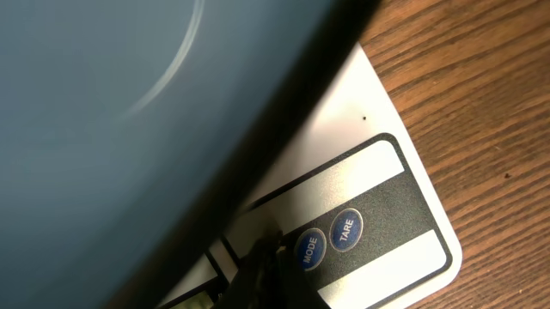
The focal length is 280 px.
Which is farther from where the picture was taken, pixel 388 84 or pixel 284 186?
pixel 388 84

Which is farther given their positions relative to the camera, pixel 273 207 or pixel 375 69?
pixel 375 69

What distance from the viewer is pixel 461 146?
0.114 meters

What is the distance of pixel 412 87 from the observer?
11.5 centimetres

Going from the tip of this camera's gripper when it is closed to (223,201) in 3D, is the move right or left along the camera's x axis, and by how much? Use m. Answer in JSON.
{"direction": "left", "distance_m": 0.018}

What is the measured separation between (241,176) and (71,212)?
0.233 feet

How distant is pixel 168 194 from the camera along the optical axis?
0.108 m

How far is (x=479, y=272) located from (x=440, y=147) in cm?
5.4

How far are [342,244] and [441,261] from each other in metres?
0.036

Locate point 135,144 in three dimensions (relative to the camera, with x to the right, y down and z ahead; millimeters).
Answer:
(-56, -4, 111)

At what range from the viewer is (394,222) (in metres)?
0.096

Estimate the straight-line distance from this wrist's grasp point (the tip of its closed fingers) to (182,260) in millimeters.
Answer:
33

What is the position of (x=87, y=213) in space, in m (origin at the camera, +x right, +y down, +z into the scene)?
(-0.075, 0.023, 0.109)

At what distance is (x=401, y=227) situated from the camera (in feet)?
0.317

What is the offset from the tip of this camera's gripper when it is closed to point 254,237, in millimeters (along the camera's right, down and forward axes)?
(-6, -6, 0)

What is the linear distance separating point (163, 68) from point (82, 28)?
1.49 inches

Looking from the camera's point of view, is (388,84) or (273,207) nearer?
(273,207)

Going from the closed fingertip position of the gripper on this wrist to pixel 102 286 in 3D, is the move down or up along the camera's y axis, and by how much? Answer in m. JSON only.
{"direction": "down", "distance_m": 0.017}

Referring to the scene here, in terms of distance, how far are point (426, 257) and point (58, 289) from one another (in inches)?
5.48

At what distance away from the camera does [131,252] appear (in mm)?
107

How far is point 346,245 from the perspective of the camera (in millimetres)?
97

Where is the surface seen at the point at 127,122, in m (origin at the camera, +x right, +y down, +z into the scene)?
(-0.060, -0.013, 0.111)

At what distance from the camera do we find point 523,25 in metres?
0.114

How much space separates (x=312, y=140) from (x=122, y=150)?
0.075 metres

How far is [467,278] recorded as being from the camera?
0.113 m
